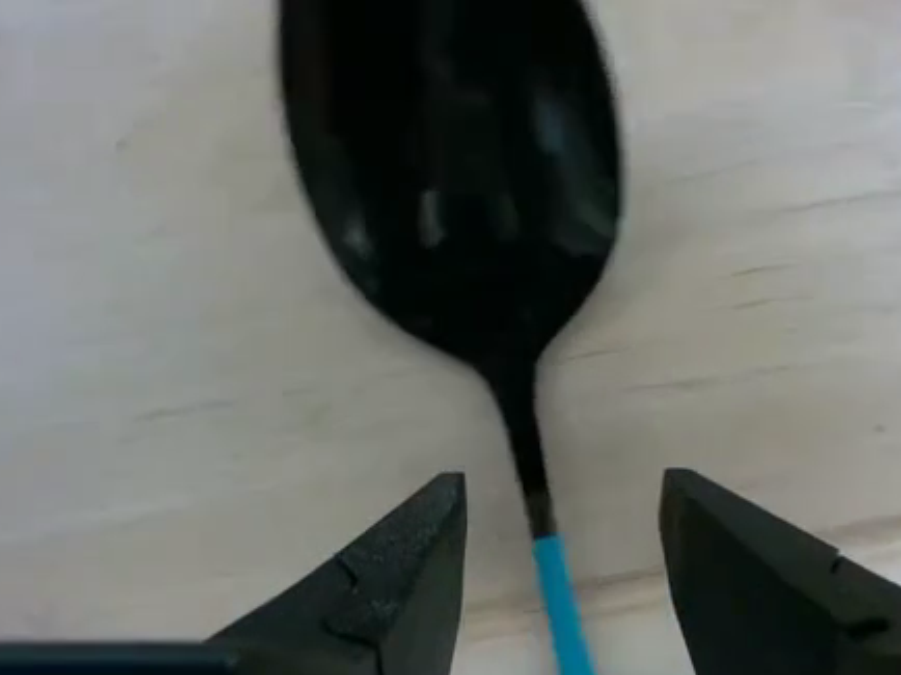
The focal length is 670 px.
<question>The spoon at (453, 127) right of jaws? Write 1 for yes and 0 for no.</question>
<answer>0</answer>
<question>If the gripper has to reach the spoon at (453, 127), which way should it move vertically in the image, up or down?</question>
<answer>up</answer>
